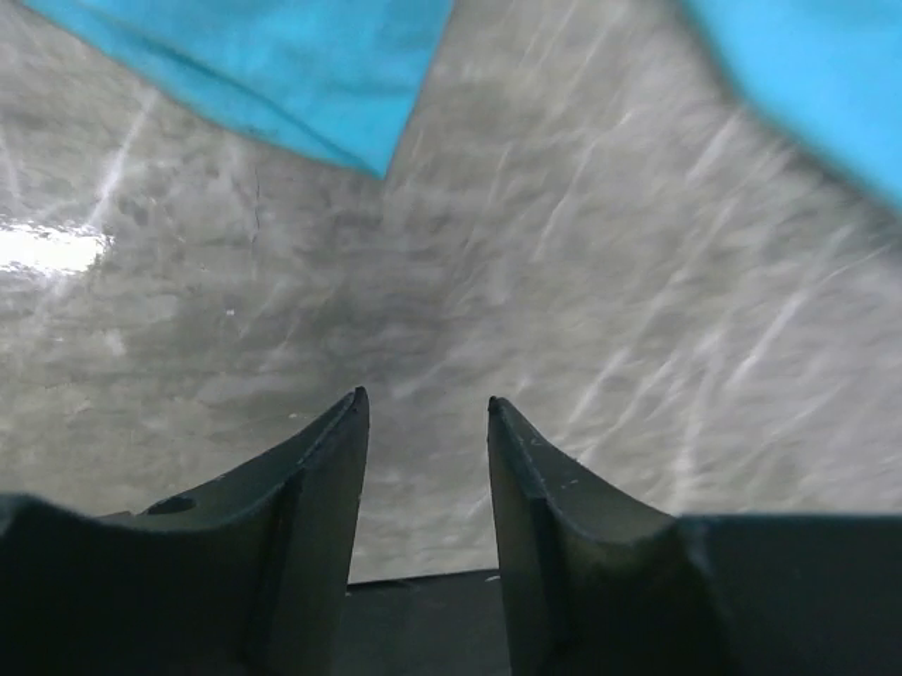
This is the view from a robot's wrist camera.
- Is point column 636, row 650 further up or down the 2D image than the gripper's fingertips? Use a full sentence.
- In the 2D image, point column 636, row 650 appears further down.
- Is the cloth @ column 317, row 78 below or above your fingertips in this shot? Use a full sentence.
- In the shot, the cloth @ column 317, row 78 is above the fingertips.
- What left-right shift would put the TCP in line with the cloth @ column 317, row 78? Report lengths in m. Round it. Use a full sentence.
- The sideways correction needed to align the end effector with the cloth @ column 317, row 78 is 0.03 metres left.
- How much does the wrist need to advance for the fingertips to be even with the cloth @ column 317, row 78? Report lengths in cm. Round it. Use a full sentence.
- The gripper's remaining advance to be level with the cloth @ column 317, row 78 is 7 centimetres.
